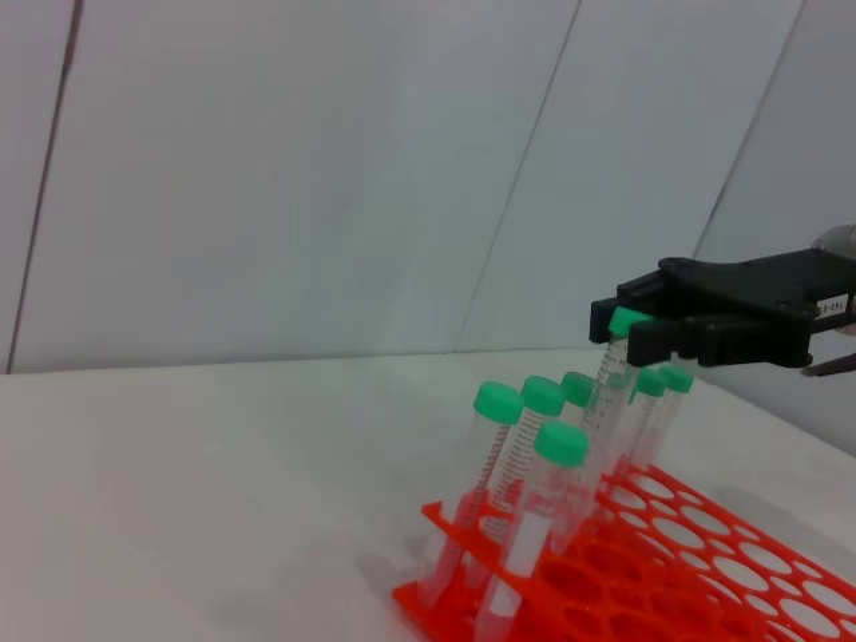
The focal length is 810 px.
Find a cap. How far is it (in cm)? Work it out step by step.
Position in the image: (559, 442)
Edges: (538, 433), (586, 454)
Apparent span = √((586 − 538)² + (454 − 433)²) = 52 px
Real span ≈ 2.1 cm
Depth = focal length × real span / apparent span = 810 × 2.1 / 52 = 32.7 cm
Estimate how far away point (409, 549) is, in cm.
44.3
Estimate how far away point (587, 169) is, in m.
0.790
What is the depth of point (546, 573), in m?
0.371
